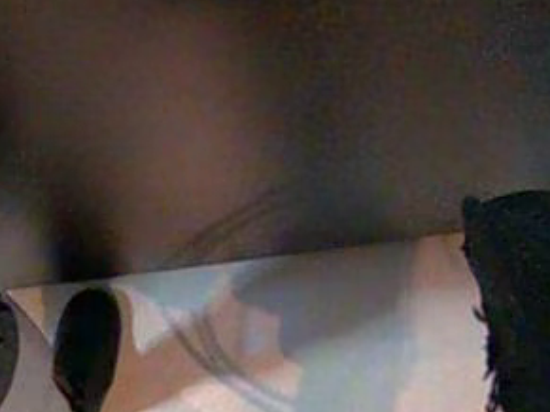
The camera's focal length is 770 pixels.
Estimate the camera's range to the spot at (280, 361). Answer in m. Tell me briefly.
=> In camera coordinates, the spot at (280, 361) has a depth of 0.73 m.
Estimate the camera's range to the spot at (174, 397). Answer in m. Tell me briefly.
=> In camera coordinates, the spot at (174, 397) has a depth of 0.74 m.
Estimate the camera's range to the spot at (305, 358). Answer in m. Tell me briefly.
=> In camera coordinates, the spot at (305, 358) has a depth of 0.73 m.
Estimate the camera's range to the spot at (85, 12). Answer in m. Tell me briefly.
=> In camera coordinates, the spot at (85, 12) has a depth of 0.32 m.
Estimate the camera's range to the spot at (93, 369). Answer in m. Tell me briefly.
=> In camera coordinates, the spot at (93, 369) has a depth of 0.71 m.
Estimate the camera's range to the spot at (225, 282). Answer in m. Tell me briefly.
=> In camera coordinates, the spot at (225, 282) has a depth of 0.76 m.
